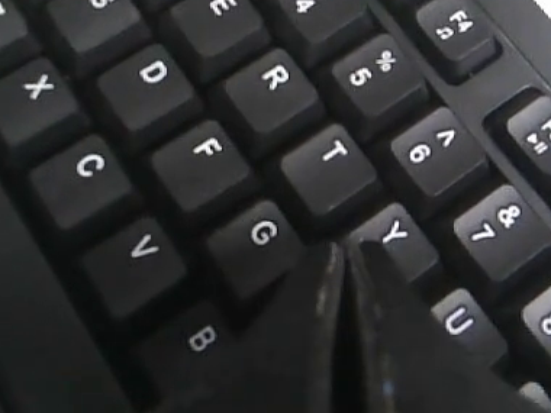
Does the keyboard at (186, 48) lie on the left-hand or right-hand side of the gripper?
Left
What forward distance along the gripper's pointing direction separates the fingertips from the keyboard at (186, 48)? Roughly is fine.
4 centimeters
